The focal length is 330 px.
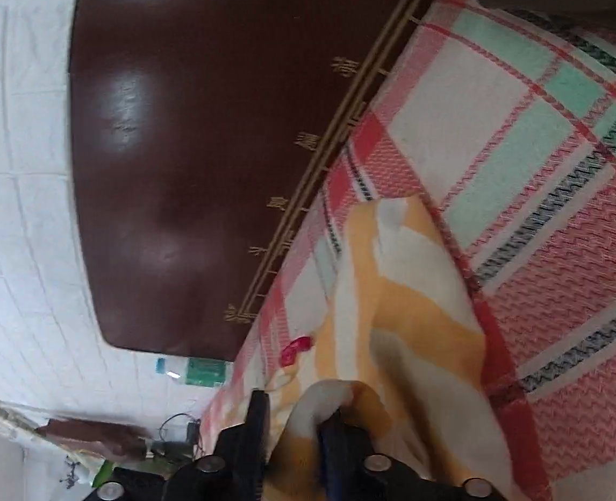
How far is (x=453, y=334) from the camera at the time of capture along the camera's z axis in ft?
0.399

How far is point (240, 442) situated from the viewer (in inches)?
3.28

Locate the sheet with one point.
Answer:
(586, 206)

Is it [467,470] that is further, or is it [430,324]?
[430,324]

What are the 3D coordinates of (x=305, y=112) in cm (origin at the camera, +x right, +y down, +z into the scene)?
(-0.1, -11.4, 25.6)

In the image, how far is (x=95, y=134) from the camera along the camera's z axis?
23.9 centimetres

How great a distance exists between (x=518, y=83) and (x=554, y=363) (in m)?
0.112

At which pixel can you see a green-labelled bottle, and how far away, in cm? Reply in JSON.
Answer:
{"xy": [194, 370], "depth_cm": 57.3}

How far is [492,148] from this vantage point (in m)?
0.125

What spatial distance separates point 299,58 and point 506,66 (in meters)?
0.154

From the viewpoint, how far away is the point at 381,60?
0.222 m

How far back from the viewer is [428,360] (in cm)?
12.4

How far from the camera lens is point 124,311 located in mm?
438

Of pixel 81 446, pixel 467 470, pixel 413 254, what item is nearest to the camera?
pixel 467 470

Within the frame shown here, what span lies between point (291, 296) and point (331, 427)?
0.243 meters

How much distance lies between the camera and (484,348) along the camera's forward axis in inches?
4.50

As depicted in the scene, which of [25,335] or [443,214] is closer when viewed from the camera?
[443,214]

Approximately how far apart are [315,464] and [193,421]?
103.4cm

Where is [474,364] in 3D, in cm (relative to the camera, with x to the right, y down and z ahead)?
(6.6, 4.2, 11.3)
